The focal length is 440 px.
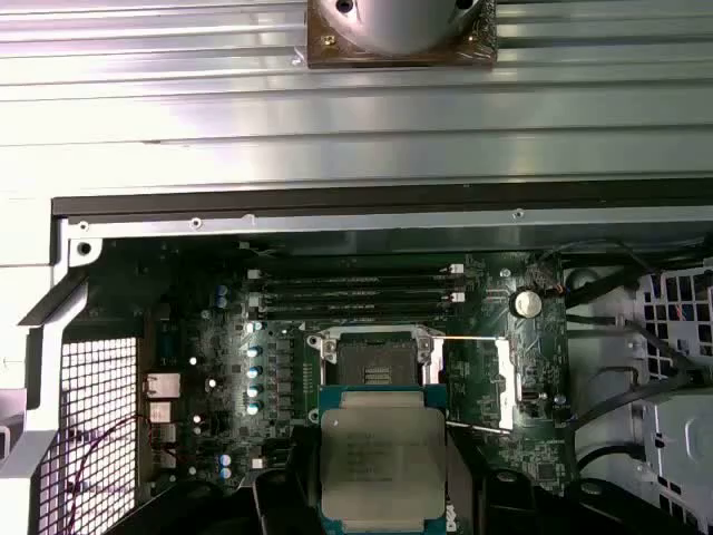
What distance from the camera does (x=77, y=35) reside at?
0.389 metres

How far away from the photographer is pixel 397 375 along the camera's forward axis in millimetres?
325

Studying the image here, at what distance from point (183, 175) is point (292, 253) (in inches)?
4.97

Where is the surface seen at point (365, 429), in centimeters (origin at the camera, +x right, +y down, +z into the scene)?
(0.3, 5.3, 14.9)

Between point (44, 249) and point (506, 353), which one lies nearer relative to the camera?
point (44, 249)

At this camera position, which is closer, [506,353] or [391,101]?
[506,353]

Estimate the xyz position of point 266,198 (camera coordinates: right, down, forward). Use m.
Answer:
(-0.038, -0.032, 0.189)

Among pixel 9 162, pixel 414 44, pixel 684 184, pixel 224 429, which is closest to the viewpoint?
pixel 684 184

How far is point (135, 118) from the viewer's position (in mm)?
379

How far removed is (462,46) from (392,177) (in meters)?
0.125

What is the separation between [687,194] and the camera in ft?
0.610

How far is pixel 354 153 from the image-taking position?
0.370 m

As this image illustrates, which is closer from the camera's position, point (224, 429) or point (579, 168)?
point (224, 429)

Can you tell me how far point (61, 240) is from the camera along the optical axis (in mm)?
191

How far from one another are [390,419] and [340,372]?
18.0 centimetres

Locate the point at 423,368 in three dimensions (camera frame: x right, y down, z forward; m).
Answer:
(0.049, 0.069, 0.321)

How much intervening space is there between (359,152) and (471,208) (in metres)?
0.202

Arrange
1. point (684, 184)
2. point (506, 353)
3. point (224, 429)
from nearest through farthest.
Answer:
point (684, 184)
point (506, 353)
point (224, 429)

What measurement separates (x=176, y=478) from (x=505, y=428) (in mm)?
232

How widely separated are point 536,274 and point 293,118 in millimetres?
235

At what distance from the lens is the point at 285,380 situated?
1.069 ft

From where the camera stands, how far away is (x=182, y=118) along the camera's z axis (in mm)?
377

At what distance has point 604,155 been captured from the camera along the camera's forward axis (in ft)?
1.186
